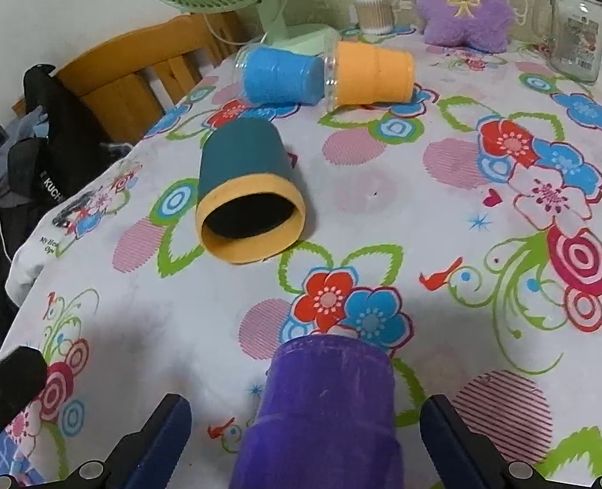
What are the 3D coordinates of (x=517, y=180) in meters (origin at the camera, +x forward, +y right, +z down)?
(0.217, 0.157, -0.054)

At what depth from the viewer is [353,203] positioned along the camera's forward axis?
9.32 inches

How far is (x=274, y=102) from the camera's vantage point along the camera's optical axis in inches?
13.96

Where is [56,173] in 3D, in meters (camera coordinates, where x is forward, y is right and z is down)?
(0.740, -0.642, -0.223)

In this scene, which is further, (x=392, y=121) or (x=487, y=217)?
(x=392, y=121)

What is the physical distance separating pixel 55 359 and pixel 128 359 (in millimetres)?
90

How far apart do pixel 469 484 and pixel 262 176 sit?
0.173 meters

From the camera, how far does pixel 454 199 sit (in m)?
0.217

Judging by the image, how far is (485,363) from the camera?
0.481 ft

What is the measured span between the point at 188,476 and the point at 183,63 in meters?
0.753

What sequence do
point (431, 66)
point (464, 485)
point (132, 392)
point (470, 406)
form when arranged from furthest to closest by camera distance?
point (431, 66), point (132, 392), point (470, 406), point (464, 485)

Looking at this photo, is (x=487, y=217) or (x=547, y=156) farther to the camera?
(x=547, y=156)

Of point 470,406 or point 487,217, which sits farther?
point 487,217

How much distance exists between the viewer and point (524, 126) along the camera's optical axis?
25.8cm

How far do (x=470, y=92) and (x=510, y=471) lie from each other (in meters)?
0.355

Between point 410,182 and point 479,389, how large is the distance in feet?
0.490

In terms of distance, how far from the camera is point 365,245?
0.691ft

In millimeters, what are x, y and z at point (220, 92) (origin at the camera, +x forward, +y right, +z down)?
(443, -111, -216)

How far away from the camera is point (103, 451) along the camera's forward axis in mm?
162

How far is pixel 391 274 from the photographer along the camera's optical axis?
0.633ft

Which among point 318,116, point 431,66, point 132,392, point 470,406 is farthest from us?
point 431,66

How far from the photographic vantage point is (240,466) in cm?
9.3

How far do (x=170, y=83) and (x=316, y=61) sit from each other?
53.8cm
